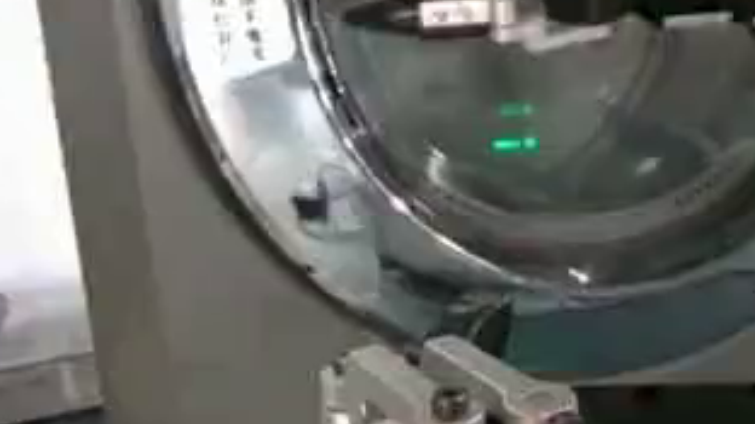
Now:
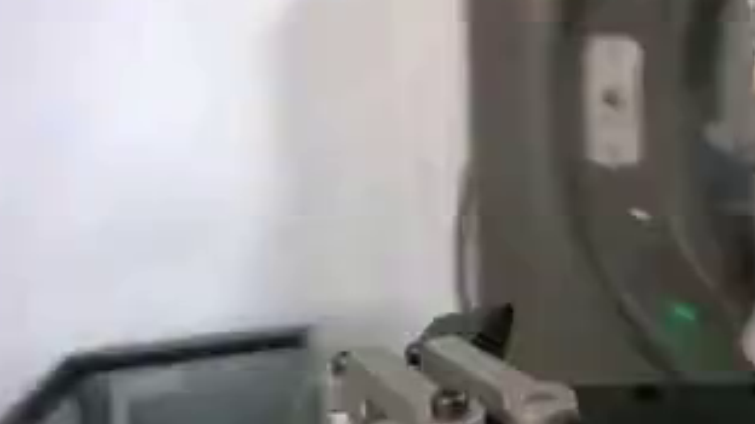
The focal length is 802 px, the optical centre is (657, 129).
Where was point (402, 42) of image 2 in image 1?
out of view
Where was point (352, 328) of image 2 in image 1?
[59, 292]
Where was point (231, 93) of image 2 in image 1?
out of view
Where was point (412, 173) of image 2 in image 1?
hidden
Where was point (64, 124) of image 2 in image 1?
out of view
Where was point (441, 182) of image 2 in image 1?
hidden
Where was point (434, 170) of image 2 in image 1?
hidden
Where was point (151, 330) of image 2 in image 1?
out of view
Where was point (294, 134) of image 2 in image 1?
out of view
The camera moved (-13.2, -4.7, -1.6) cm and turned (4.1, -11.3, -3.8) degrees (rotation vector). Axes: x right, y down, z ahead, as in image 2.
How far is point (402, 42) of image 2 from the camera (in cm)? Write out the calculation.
Match in image 1: out of view, so can't triangulate
Depth: about 113.6 cm
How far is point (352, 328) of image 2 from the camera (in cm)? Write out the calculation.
Match in image 1: (59, 292)
Lens distortion: too large to triangulate
Depth: about 118.0 cm
